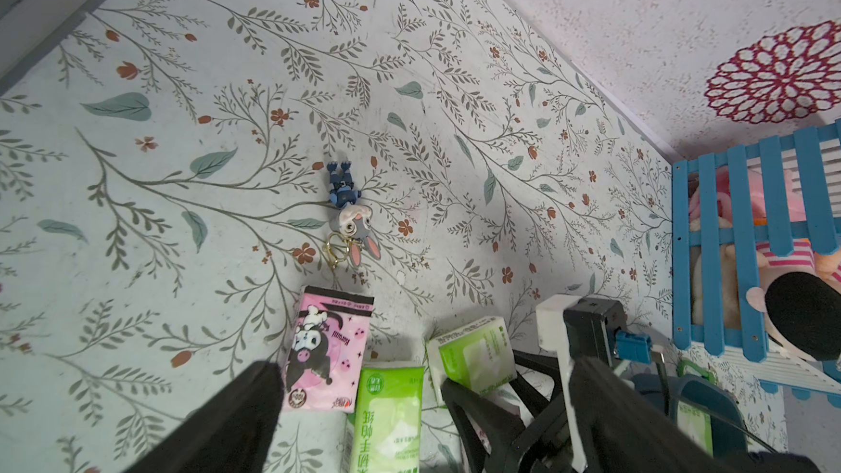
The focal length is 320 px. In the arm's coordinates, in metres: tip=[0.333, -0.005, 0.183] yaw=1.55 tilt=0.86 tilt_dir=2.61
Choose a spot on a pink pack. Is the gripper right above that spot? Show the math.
Pink pack: at (324, 347)
Where the gripper would land: (326, 323)
Gap right in the picture ~ -0.001 m
Gap up in the picture ~ -0.015 m
Picture right, in the arm's axes = (cos(yaw), sin(yaw)) = (cos(1.55), sin(1.55)) = (0.021, 1.000)
Picture up, in the arm's axes = (-sin(yaw), cos(yaw)) = (-1.000, 0.021)
Move = gap right * picture right + gap up * picture up = -0.001 * (0.021, 1.000) + (-0.015) * (-1.000, 0.021) = (0.015, -0.001) m
New position = tip + move = (0.333, -0.005) + (0.015, -0.001) = (0.348, -0.006) m
Length of the move = sqrt(0.015**2 + (-0.001)**2) = 0.015 m
Lined up (within 0.02 m)? 0.015 < 0.02, so yes
